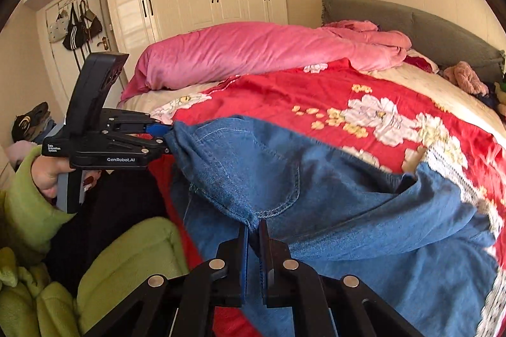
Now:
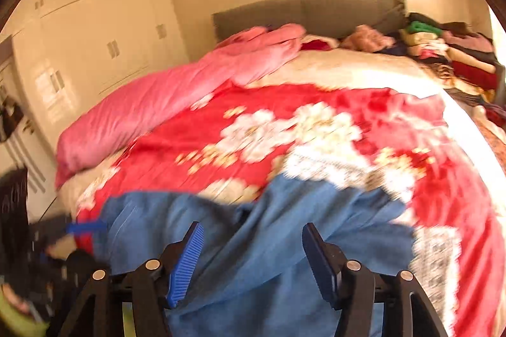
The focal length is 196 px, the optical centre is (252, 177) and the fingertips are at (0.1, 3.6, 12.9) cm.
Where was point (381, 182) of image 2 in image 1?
[488, 212]
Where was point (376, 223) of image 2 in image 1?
[477, 243]
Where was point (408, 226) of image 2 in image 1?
[495, 261]
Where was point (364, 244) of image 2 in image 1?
[467, 256]
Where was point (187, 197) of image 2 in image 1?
[328, 149]
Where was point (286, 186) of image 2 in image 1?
[431, 174]
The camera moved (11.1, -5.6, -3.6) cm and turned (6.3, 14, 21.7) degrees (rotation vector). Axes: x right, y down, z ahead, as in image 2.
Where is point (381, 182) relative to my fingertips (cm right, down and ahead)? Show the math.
In image 1: (488, 212)
Lens distortion: too large to triangulate
Estimated depth ~ 21.7 cm
Right of the camera ~ 16.8 cm
Down from the camera ~ 0.7 cm
From the fingertips = (right, down, depth) - fingertips = (16.8, 0.7, 21.7) - (0.1, 3.6, 12.9) = (16.7, -2.9, 8.8) cm
If I closed now, would that point be between the fingertips? no
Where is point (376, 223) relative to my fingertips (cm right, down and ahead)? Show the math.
In image 1: (477, 243)
Lens distortion: too large to triangulate
Estimated depth ~ 18.2 cm
Right of the camera ~ 13.8 cm
Down from the camera ~ 5.2 cm
From the fingertips = (right, down, depth) - fingertips = (13.8, 5.2, 18.2) - (0.1, 3.6, 12.9) = (13.7, 1.6, 5.3) cm
If I closed now, would that point be between the fingertips? no
